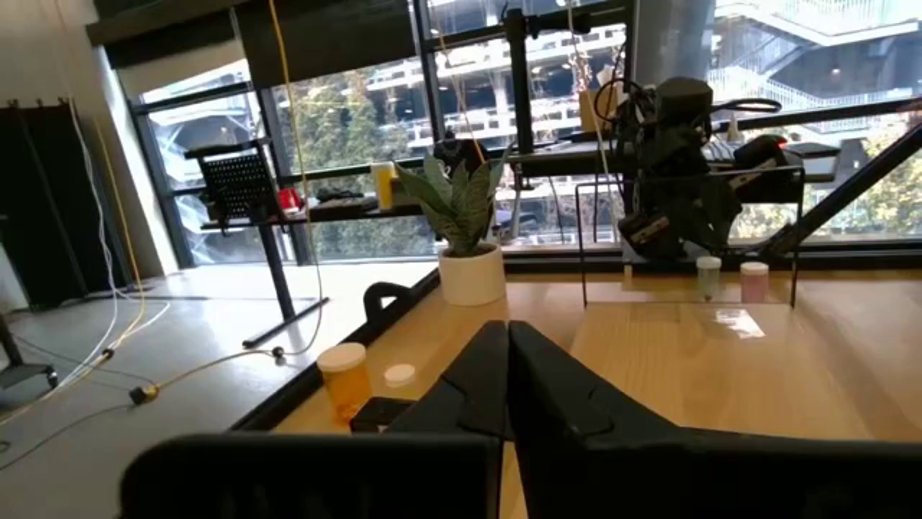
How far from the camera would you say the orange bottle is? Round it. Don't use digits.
Forty-three centimetres.
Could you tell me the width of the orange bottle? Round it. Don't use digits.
Four centimetres.
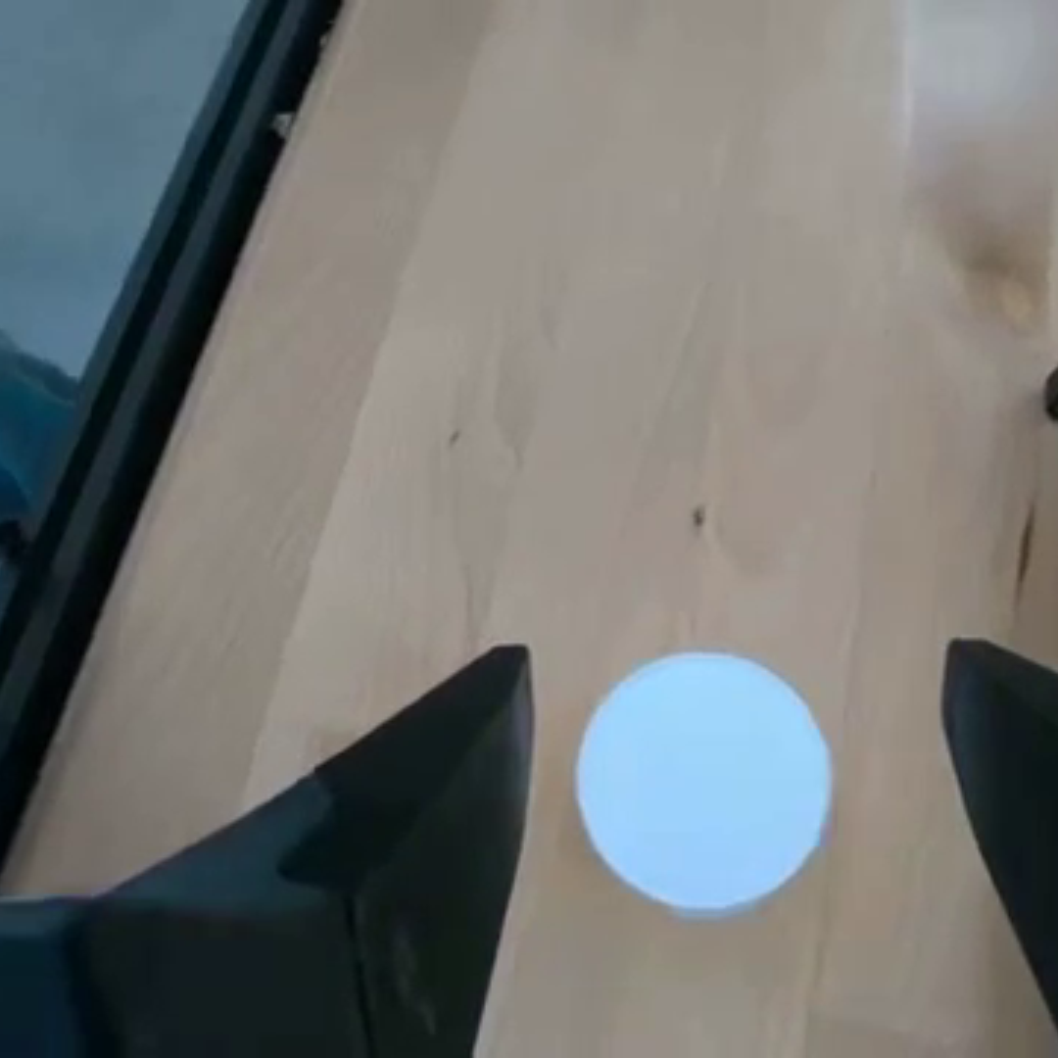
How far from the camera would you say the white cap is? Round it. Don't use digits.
Seventeen centimetres.
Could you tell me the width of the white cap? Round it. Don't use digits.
Five centimetres.
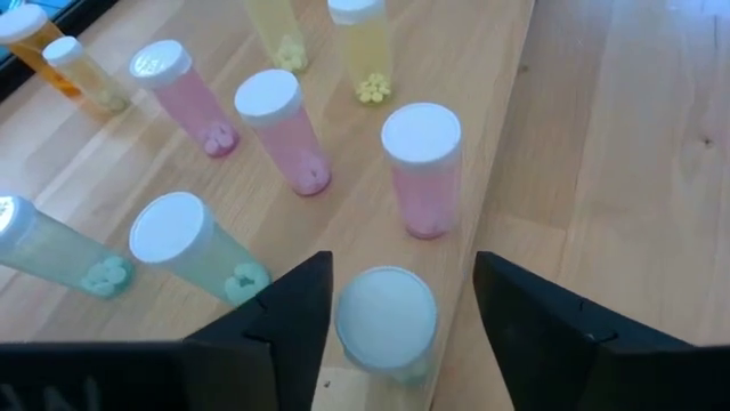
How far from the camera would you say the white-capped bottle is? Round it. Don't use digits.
Nine centimetres.
